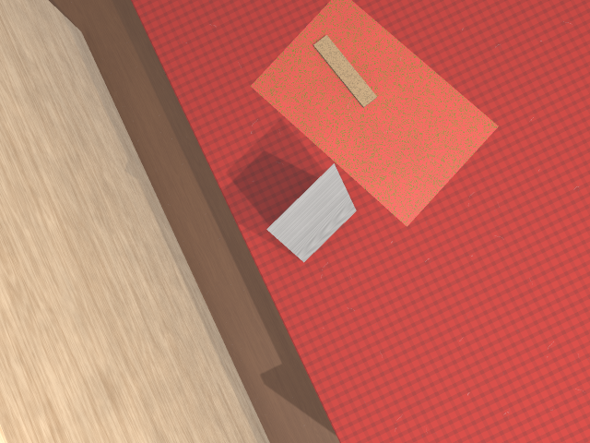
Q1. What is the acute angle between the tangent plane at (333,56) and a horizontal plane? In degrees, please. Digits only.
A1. 0

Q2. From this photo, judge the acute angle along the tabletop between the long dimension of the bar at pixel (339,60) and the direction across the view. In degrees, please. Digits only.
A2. 52

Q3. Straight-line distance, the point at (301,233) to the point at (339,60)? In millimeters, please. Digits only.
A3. 276

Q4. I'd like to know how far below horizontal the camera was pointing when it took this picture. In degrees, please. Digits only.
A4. 85

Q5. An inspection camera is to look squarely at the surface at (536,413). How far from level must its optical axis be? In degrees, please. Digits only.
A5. 90

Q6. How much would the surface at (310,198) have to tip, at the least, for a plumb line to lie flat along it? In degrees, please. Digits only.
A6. 22

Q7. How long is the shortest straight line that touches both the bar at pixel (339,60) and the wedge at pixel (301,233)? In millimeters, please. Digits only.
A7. 124

